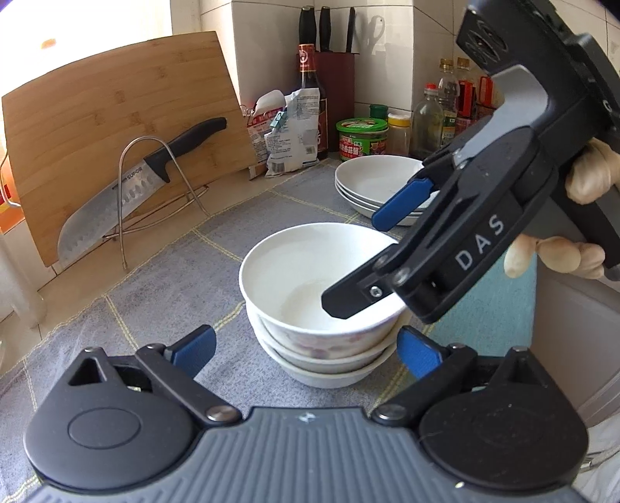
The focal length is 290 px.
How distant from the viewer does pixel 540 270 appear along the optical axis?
11.44 inches

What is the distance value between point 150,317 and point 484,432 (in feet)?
0.957

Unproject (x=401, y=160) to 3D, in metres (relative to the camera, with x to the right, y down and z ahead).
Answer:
(0.158, -0.167, 0.445)

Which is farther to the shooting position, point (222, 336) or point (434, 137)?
point (434, 137)

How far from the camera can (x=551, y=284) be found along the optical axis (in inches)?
10.73

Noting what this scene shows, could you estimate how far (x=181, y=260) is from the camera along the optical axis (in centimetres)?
32.7

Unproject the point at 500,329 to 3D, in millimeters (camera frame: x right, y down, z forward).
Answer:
(186, 67, 227)

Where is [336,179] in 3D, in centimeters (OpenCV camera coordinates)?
(4.0, -11.0, 38.1)

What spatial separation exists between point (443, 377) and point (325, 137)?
0.546m

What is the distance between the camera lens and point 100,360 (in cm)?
7.6

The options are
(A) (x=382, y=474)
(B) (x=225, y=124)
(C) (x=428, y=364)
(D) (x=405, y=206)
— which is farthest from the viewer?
(B) (x=225, y=124)

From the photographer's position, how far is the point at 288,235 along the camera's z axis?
8.12 inches

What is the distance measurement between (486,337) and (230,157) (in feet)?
1.310

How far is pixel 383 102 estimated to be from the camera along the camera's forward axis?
0.560 metres

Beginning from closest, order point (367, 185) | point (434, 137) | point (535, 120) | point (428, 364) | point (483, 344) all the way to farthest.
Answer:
point (535, 120) → point (428, 364) → point (483, 344) → point (367, 185) → point (434, 137)

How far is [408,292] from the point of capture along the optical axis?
0.081m

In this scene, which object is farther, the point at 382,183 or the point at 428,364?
the point at 382,183

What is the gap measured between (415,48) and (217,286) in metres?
0.581

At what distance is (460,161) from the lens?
126 mm

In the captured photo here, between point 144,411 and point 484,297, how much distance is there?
0.307m

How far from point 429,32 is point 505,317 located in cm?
59.8

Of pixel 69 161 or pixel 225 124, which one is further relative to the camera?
pixel 225 124

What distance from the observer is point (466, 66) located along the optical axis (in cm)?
51.5
